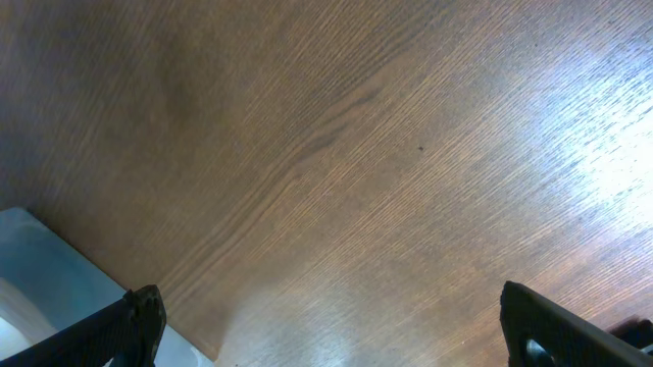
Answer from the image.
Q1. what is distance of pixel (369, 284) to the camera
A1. It's roughly 32.9cm from the lens.

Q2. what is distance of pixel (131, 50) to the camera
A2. It's roughly 28.5cm from the lens.

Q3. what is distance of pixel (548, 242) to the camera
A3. It's roughly 28.4cm from the lens.

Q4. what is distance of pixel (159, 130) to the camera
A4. It's roughly 30.8cm from the lens.

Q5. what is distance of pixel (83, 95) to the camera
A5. It's roughly 30.9cm from the lens.

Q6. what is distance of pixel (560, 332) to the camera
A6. It's roughly 6.7cm from the lens.

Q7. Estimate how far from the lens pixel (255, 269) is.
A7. 34.7cm or so.

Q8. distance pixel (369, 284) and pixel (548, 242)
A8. Roughly 16.3cm in a straight line.

